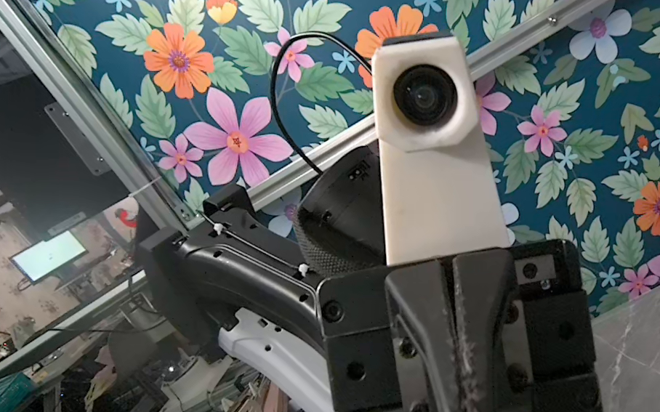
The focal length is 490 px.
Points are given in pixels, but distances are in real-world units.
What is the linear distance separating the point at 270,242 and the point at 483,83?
1.309ft

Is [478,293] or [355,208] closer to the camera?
[478,293]

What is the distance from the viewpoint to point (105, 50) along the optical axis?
77.8 cm

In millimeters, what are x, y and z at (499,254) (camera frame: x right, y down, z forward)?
(58, 16, 161)

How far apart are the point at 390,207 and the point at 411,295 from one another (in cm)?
3.9

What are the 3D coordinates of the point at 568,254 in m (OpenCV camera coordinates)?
(0.095, 0.018, 0.180)

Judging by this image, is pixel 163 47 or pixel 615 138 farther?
pixel 163 47

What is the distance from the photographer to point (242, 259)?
403 millimetres

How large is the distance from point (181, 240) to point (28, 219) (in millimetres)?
552

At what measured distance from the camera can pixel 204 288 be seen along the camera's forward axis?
0.443 metres

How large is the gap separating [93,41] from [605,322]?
2.558 ft

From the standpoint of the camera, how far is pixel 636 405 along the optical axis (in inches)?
18.70

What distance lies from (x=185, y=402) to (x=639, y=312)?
1.118 meters

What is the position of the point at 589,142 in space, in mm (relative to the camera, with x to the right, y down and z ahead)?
(371, -90, 640)

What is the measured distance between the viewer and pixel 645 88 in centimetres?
59.8

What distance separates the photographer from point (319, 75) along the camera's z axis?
715 millimetres

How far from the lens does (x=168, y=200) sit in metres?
0.805

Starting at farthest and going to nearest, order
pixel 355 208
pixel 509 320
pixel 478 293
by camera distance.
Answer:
pixel 355 208, pixel 509 320, pixel 478 293

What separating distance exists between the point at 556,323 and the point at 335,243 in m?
0.130

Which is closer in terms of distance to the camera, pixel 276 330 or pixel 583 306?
pixel 583 306

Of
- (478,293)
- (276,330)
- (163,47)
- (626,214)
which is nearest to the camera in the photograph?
(478,293)

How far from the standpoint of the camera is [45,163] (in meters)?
0.915

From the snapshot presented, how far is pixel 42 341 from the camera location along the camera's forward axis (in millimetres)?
947
